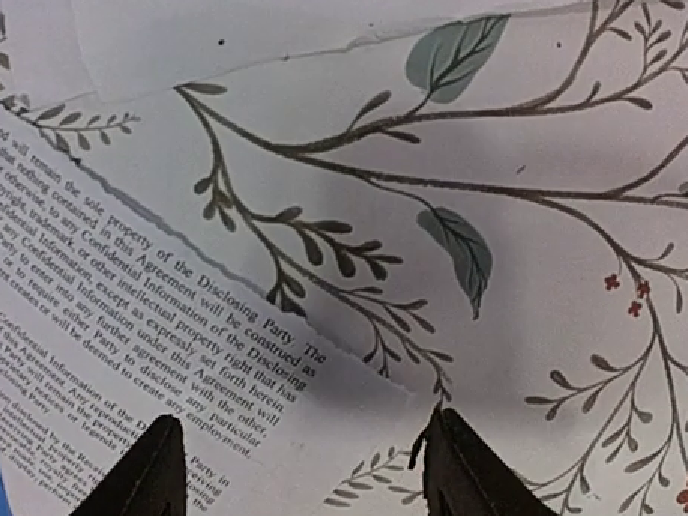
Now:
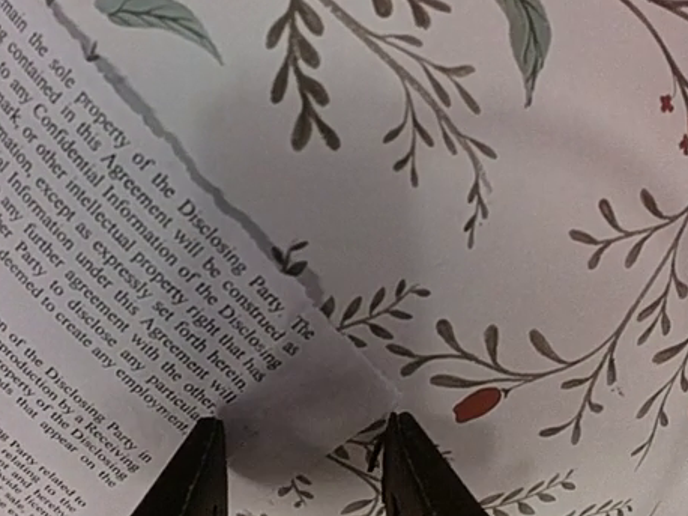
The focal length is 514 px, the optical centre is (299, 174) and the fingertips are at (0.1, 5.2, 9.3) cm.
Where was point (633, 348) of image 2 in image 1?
[602, 466]
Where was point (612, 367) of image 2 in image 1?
[584, 482]
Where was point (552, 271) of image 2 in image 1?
[512, 428]
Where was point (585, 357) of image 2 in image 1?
[555, 478]
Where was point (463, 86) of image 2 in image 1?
[419, 315]
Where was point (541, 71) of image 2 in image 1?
[485, 290]
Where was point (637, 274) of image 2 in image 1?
[596, 415]
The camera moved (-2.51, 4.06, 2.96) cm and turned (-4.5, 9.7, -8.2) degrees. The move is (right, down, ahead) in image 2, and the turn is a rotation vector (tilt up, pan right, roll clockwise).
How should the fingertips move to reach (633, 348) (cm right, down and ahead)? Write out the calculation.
Match in image 1: (602, 466)
Lens distortion: large, but it mostly cancels out here
Corrected for the turn = (602, 466) rotated by (4.5, -9.7, 8.2) degrees = (450, 426)
Shift in x = 450 - 633 = -183 px
Pixels from centre = 450 - 299 = 151 px
Depth = (focal length * move right - pixels from centre * move ahead) / shift = (514 * (-2.51) - 151 * 2.96) / (-183) = (-1290.14 - 446.96) / (-183) = -1737.1 / (-183) = 9.5 cm
Right of the camera: about 7.6 cm
Down from the camera: about 3.9 cm
From the fingertips = (right, down, depth) - fingertips = (7.6, 3.9, 9.5) - (0.1, 5.2, 9.3) = (7.5, -1.3, 0.2) cm
If I closed now, would that point be between the fingertips? no
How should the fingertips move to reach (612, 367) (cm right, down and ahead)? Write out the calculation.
Match in image 1: (584, 482)
Lens distortion: large, but it mostly cancels out here
Corrected for the turn = (584, 482) rotated by (4.5, -9.7, 8.2) degrees = (432, 439)
Shift in x = 432 - 612 = -180 px
Pixels from centre = 432 - 299 = 133 px
Depth = (focal length * move right - pixels from centre * move ahead) / shift = (514 * (-2.51) - 133 * 2.96) / (-180) = (-1290.14 - 393.68) / (-180) = -1683.82 / (-180) = 9.4 cm
Right of the camera: about 7.0 cm
Down from the camera: about 4.3 cm
From the fingertips = (right, down, depth) - fingertips = (7.0, 4.3, 9.4) - (0.1, 5.2, 9.3) = (6.9, -0.9, 0.1) cm
If I closed now, would that point be between the fingertips? no
